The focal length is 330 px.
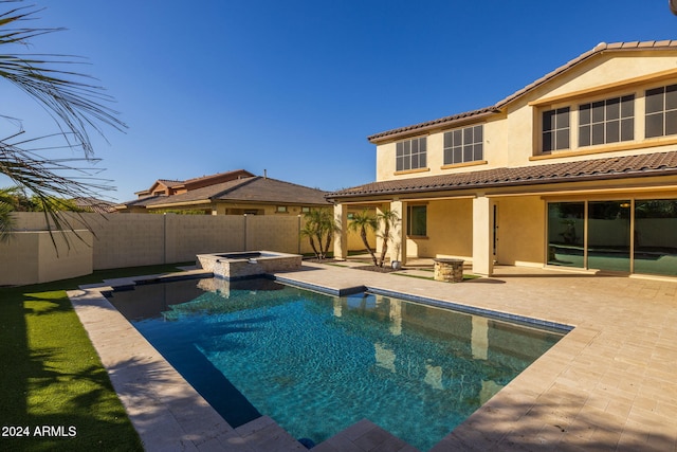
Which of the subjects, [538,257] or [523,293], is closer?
[523,293]

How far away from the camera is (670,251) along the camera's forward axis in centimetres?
1341

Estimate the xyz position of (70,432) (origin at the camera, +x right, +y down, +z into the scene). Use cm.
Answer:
(-331, 255, 411)

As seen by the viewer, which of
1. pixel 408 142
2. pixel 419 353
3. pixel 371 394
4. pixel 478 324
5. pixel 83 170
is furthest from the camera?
pixel 408 142

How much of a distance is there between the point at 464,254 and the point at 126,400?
18.3 metres

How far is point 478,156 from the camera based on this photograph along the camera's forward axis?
60.8 feet

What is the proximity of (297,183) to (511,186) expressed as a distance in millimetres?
24010

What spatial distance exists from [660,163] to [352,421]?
1277cm

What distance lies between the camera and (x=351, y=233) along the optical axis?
27.1 meters

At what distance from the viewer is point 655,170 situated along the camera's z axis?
1035 centimetres

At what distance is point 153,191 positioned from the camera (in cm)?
5456

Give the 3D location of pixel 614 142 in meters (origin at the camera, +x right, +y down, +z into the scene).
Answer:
(11.97, -3.63, 14.45)

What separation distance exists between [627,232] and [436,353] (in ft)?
40.3

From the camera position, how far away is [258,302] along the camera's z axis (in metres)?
12.5

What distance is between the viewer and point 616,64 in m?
14.3

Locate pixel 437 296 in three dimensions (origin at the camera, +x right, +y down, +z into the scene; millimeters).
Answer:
(3424, 2454, 11516)

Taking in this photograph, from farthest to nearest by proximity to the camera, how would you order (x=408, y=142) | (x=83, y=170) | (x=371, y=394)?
(x=408, y=142) → (x=371, y=394) → (x=83, y=170)

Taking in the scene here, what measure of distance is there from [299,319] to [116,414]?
632 cm

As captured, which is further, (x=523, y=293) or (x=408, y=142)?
(x=408, y=142)

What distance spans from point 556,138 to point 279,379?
16699 millimetres

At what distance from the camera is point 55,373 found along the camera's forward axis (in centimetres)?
570

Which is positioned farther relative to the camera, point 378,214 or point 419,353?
point 378,214

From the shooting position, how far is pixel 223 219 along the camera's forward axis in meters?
21.3
